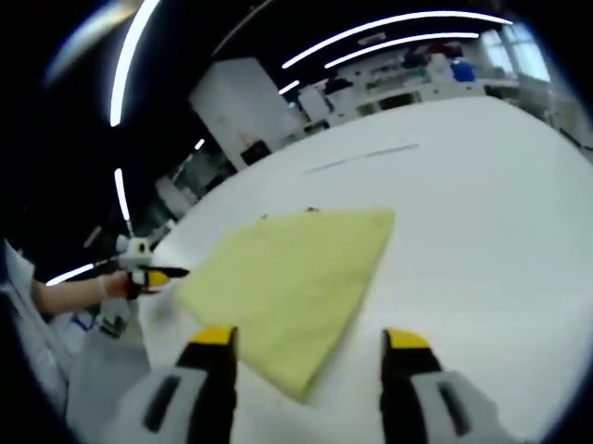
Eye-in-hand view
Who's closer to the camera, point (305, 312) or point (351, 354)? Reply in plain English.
Going with point (351, 354).

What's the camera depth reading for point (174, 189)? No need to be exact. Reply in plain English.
Its depth is about 4734 mm.

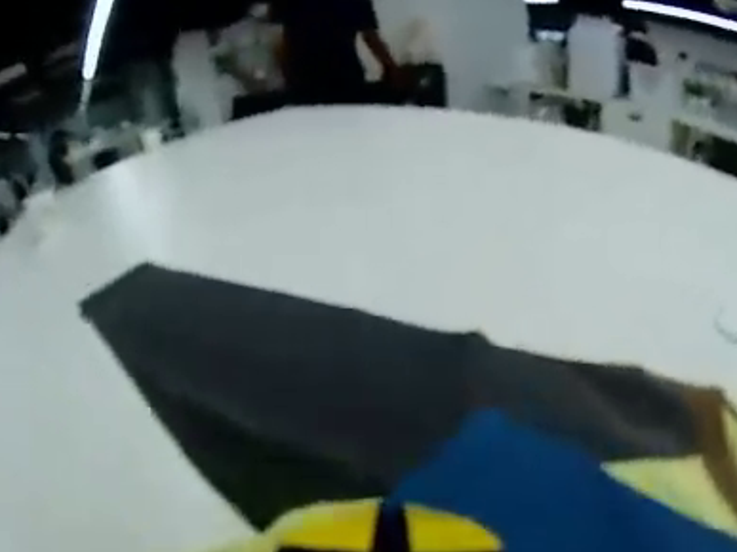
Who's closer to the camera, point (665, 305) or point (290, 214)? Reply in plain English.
Going with point (665, 305).

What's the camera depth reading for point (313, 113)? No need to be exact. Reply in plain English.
Its depth is about 1287 mm.

